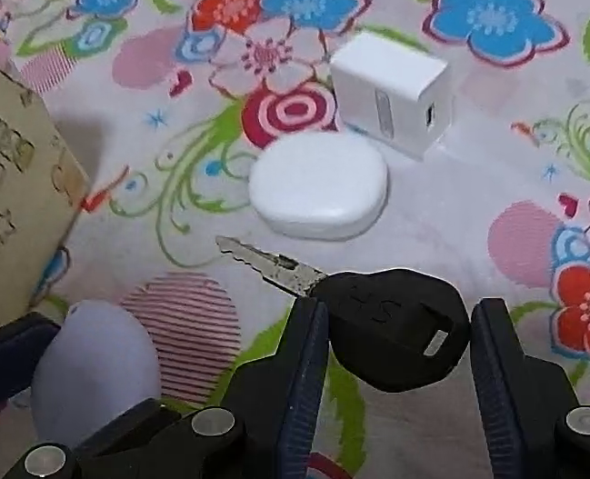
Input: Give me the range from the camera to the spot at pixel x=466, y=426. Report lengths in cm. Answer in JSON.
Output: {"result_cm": 16.4}
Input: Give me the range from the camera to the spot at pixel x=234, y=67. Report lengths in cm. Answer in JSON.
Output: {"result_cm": 29.6}
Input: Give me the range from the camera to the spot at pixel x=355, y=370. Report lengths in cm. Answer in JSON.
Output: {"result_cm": 12.6}
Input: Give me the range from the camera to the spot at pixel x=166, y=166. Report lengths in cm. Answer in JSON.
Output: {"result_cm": 26.0}
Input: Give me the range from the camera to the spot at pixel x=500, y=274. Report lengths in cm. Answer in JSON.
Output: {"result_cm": 19.2}
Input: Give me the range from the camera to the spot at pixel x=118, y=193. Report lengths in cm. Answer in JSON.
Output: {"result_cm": 25.7}
